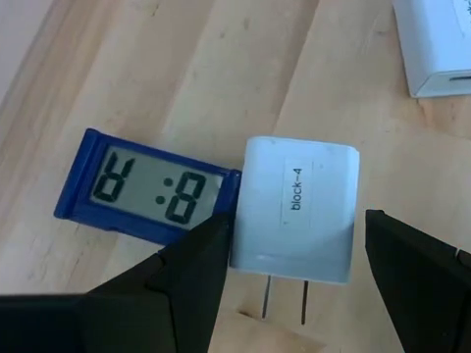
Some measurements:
Projected onto the approach axis, the distance from the fingertips to the blue timer near column 141, row 191 comes to 0.017 meters.
I need to move sideways to line up with the white charger near column 459, row 40, and the move is 0.056 meters to the right.
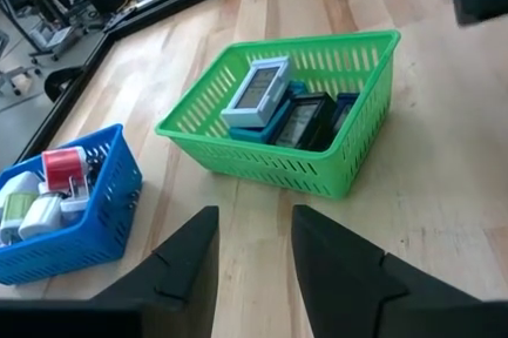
Projected onto the approach axis, the distance from the fingertips to the small white digital clock near column 249, row 112 comes to 0.165 meters.
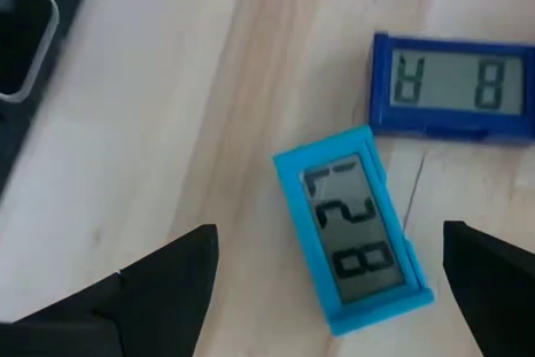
Projected onto the approach axis, the distance from the fingertips to the dark blue clock near column 464, row 91 comes to 0.039 meters.
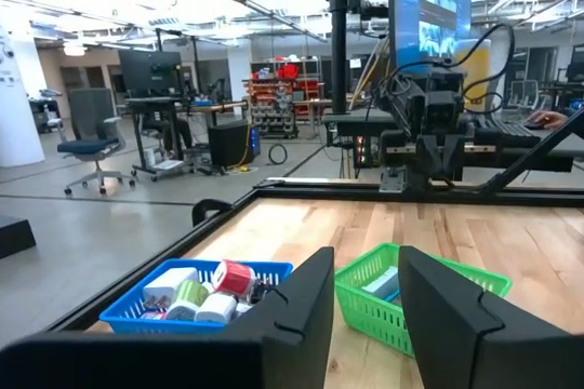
Projected onto the approach axis, the distance from the fingertips to the green tray near column 373, row 314 comes to 0.177 meters.
